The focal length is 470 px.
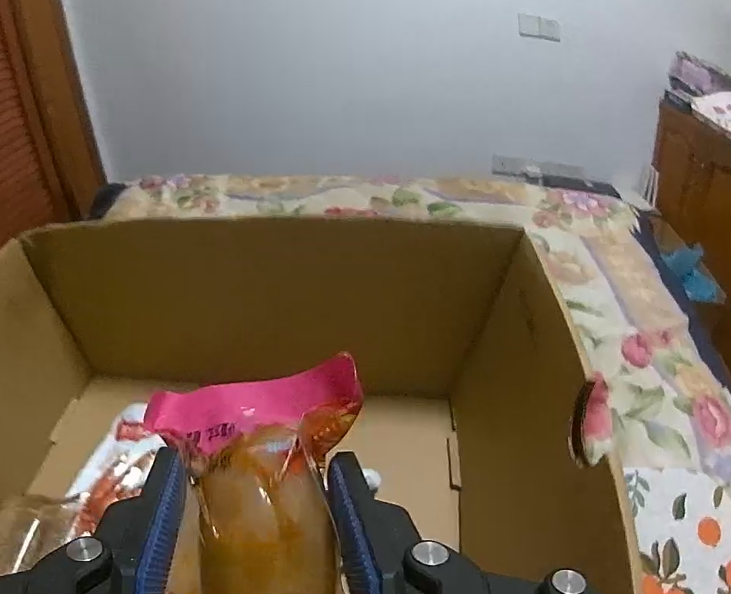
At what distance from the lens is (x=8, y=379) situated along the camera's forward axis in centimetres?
22.2

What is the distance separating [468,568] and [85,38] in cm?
225.8

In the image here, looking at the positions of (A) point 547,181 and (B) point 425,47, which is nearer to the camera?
(B) point 425,47

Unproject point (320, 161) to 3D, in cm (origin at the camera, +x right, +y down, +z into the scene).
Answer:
(-17.4, -57.6, 196.6)

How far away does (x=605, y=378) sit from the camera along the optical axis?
0.70 metres

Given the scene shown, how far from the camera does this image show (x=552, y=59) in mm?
1633

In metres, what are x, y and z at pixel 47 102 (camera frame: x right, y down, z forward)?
(-0.748, -0.511, 0.909)

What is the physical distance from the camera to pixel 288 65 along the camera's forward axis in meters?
1.71

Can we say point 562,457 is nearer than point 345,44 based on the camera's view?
Yes

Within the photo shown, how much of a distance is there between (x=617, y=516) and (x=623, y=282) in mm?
948

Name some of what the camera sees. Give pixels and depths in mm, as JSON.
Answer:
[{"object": "brown cardboard box", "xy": [260, 291], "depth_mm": 265}, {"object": "pink plastic snack pouch", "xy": [268, 522], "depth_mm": 94}]

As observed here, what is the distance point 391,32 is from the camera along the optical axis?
5.340 ft

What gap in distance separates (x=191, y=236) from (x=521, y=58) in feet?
6.00

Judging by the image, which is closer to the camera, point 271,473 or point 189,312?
point 271,473

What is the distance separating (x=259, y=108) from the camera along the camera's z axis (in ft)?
5.97

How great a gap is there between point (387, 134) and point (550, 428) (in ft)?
6.08

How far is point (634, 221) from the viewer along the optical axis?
1140mm

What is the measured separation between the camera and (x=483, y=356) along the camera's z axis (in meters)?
0.26
